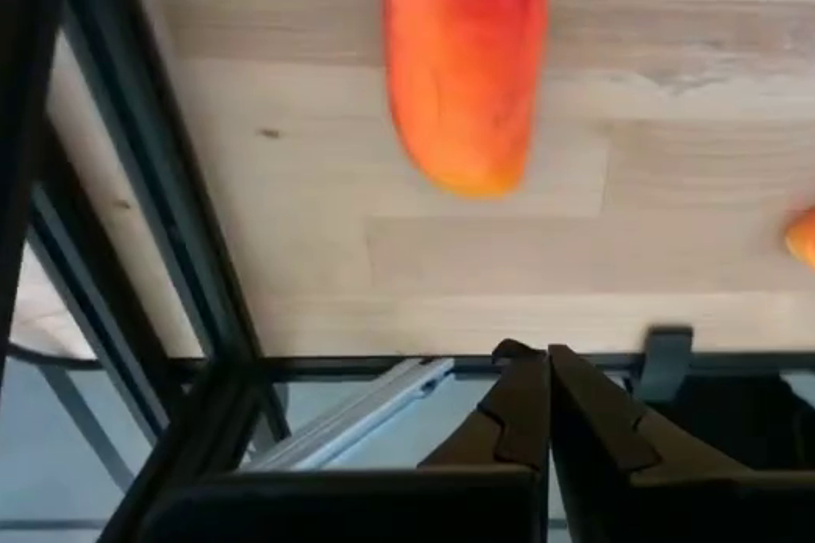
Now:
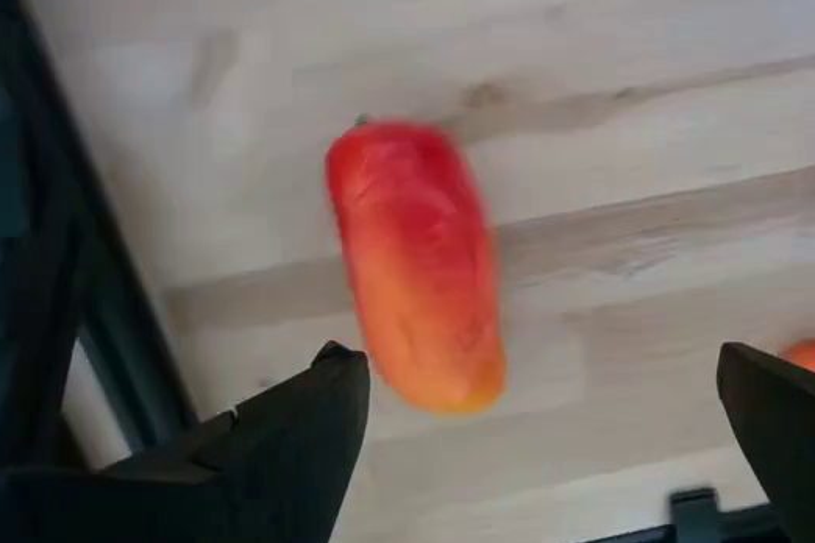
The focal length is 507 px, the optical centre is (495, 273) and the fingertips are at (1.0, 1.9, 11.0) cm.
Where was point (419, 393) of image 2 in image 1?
[435, 160]
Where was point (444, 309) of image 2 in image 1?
[482, 68]
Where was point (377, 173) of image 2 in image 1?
out of view
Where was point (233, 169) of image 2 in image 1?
out of view
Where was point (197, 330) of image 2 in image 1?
[194, 55]
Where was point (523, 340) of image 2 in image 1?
[550, 140]
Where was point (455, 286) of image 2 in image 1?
[499, 45]
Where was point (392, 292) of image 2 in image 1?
[431, 31]
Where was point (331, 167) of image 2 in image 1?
out of view
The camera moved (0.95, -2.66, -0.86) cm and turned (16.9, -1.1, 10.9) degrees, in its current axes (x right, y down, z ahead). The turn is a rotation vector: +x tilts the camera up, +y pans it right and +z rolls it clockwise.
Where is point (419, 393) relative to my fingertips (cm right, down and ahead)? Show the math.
Same point in image 1: (435, 160)
Lens distortion: small
Without the rotation = (435, 160) rotated by (-16.9, 1.1, -10.9) degrees = (440, 323)
Shift in y = 323 − 393 = -70 px
Pixels from centre = 323 − 273 = 50 px
Depth = (focal length × move down − pixels from centre × move ahead) ÷ shift = (507 × (-2.66) − 50 × (-0.86)) ÷ (-70) = (-1348.62 − (-43)) ÷ (-70) = -1305.62 ÷ (-70) = 18.7 cm
Right of the camera = (x − centre x) × depth ÷ focal length = (419 − 495) × 18.7 ÷ 507 = -2.8 cm
Down from the camera = (y − centre y) × depth ÷ focal length = (393 − 273) × 18.7 ÷ 507 = 4.4 cm
Offset = (right, down, depth) − fingertips = (-2.8, 4.4, 18.7) − (1.0, 1.9, 11.0) = (-3.8, 2.5, 7.7) cm
Between the fingers? no
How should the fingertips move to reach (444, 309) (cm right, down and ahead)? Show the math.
Same point in image 1: (482, 68)
Lens distortion: small
Without the rotation = (482, 68) rotated by (-16.9, 1.1, -10.9) degrees = (470, 232)
Shift in y = 232 − 309 = -77 px
Pixels from centre = 232 − 273 = -41 px
Depth = (focal length × move down − pixels from centre × move ahead) ÷ shift = (507 × (-2.66) − (-41) × (-0.86)) ÷ (-77) = (-1348.62 − 35.26) ÷ (-77) = -1383.88 ÷ (-77) = 18.0 cm
Right of the camera = (x − centre x) × depth ÷ focal length = (444 − 495) × 18.0 ÷ 507 = -1.8 cm
Down from the camera = (y − centre y) × depth ÷ focal length = (309 − 273) × 18.0 ÷ 507 = 1.3 cm
Offset = (right, down, depth) − fingertips = (-1.8, 1.3, 18.0) − (1.0, 1.9, 11.0) = (-2.8, -0.6, 7.0) cm
Between the fingers? no
